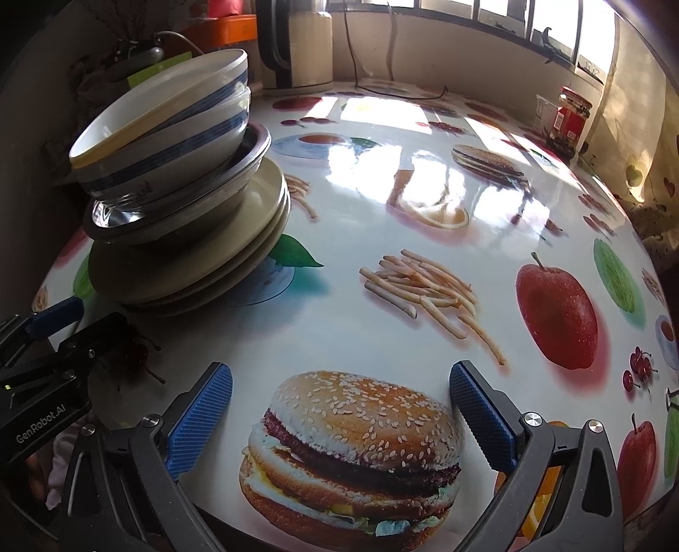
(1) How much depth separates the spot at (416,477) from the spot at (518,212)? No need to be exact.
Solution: 97 millimeters.
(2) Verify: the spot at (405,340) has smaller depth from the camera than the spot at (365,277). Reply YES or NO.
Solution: YES.
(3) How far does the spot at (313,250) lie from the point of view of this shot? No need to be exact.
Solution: 156 millimeters.
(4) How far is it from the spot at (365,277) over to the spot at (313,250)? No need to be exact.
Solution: 36 millimeters.
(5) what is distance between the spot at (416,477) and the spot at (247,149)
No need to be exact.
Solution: 181 millimeters.
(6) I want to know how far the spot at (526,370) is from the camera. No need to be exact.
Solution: 108 millimeters.
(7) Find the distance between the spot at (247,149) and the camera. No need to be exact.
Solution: 123 millimeters.
